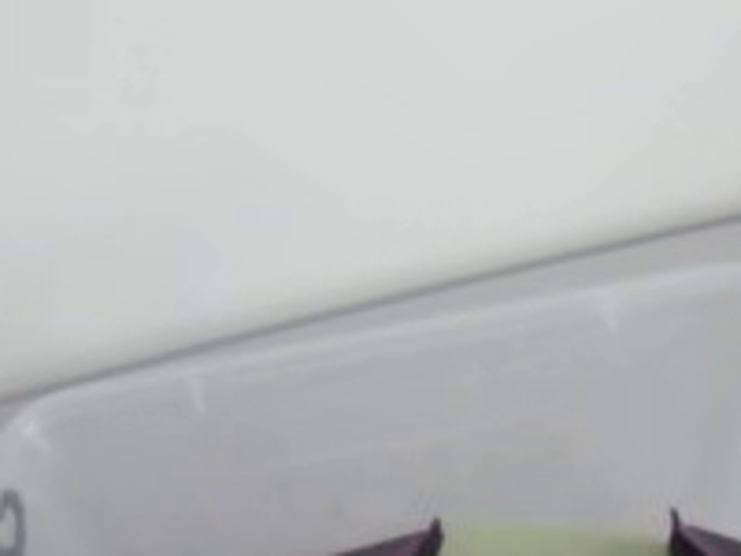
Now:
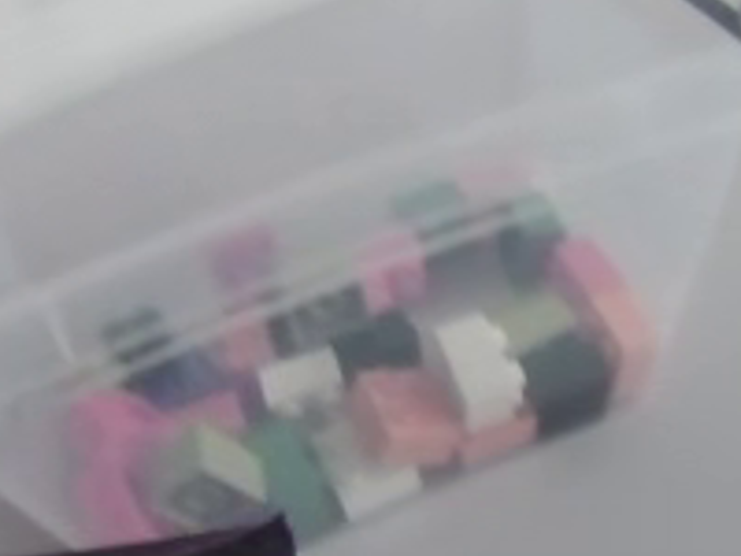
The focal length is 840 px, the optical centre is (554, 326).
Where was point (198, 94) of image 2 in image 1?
[367, 505]
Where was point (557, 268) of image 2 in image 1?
out of view
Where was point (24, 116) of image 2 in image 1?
[166, 510]
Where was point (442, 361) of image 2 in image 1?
out of view
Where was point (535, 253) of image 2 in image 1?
out of view
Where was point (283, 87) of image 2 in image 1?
[462, 500]
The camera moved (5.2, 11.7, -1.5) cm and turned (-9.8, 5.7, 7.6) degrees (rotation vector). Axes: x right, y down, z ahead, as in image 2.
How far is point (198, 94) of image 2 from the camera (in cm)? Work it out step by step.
Same point in image 1: (367, 505)
Lens distortion: too large to triangulate
Depth by eye ≈ 30.5 cm
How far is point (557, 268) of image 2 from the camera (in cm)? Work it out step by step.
Same point in image 1: out of view, so can't triangulate
Depth by eye ≈ 24.9 cm
